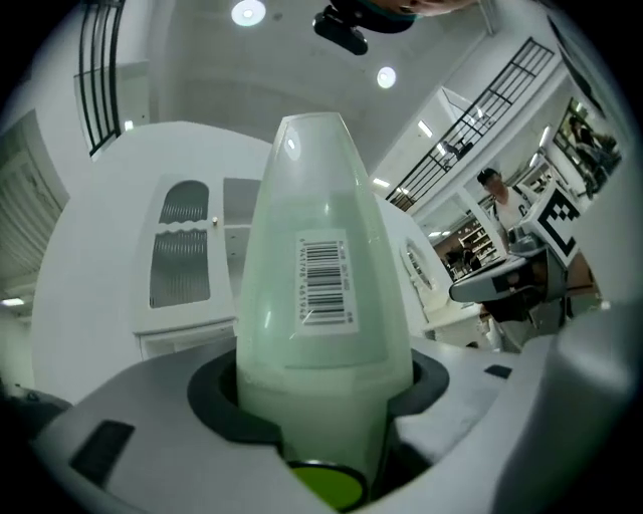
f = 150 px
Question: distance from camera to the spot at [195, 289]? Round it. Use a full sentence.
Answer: The distance from the camera to the spot at [195, 289] is 36 cm.

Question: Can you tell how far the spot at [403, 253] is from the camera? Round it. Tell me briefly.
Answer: The scene depth at the spot at [403, 253] is 143 cm.

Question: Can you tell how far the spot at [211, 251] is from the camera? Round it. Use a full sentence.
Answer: The distance between the lens and the spot at [211, 251] is 43 cm.

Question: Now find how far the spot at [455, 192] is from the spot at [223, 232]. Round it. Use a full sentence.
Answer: A straight line from the spot at [223, 232] to the spot at [455, 192] would be 437 cm long.

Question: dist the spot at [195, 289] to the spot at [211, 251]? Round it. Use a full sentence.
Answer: Going straight from the spot at [195, 289] to the spot at [211, 251] covers 14 cm.

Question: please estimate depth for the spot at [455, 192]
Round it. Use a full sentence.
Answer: The camera is separated from the spot at [455, 192] by 270 cm.

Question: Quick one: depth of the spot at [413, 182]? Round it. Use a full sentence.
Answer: The range from the camera to the spot at [413, 182] is 396 cm.

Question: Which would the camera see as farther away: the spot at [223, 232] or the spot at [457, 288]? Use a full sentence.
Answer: As for the spot at [223, 232] and the spot at [457, 288], the farther away is the spot at [223, 232].

